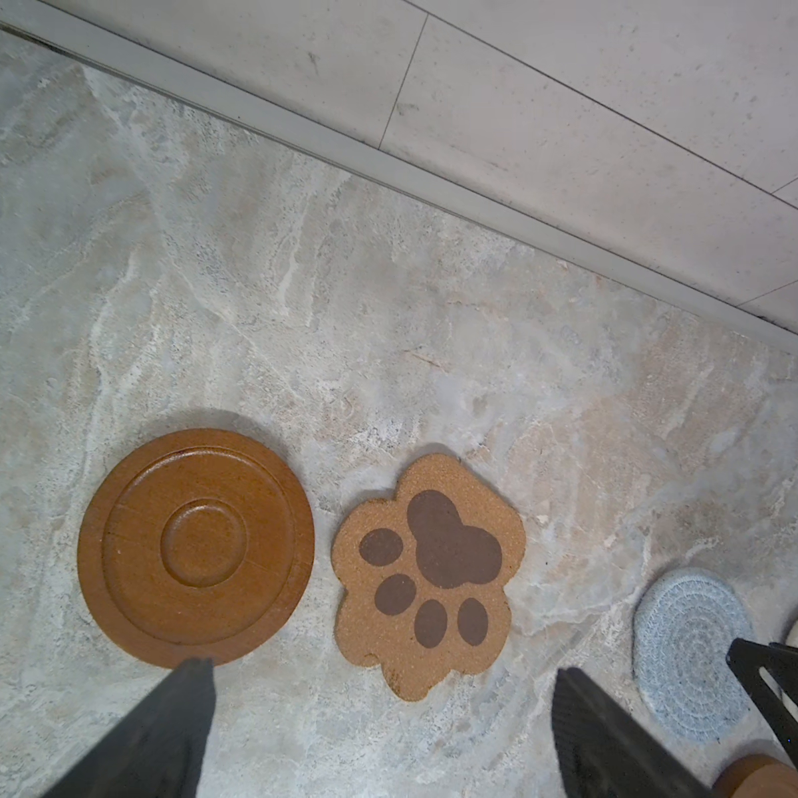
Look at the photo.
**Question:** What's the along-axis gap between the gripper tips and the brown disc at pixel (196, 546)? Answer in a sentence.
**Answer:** The fingertips would draw even with the brown disc at pixel (196, 546) after a forward move of 11.1 centimetres.

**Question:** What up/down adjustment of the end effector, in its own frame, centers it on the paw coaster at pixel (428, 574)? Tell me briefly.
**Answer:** Go 10.5 centimetres down.

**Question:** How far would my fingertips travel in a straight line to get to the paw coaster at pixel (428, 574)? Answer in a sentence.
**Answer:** The paw coaster at pixel (428, 574) sits 16.8 centimetres from the gripper's fingertips.

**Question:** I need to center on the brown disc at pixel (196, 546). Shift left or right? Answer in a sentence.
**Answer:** The brown disc at pixel (196, 546) is positioned to the gripper's left.

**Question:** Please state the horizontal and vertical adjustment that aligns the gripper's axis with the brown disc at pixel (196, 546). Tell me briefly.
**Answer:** Move the gripper 9.7 centimetres left and 6.8 centimetres down.

